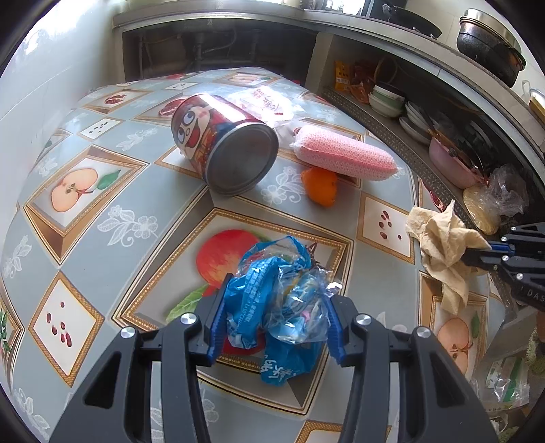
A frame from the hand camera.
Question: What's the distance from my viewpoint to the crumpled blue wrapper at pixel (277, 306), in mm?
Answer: 92 mm.

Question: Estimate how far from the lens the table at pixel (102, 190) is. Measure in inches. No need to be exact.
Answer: 6 in.

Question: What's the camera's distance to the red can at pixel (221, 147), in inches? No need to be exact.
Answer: 5 in.

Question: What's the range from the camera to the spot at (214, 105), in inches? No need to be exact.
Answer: 5 in.

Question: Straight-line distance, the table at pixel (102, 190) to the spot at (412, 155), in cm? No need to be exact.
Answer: 83 cm.

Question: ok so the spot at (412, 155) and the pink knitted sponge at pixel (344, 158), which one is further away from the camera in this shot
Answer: The spot at (412, 155).

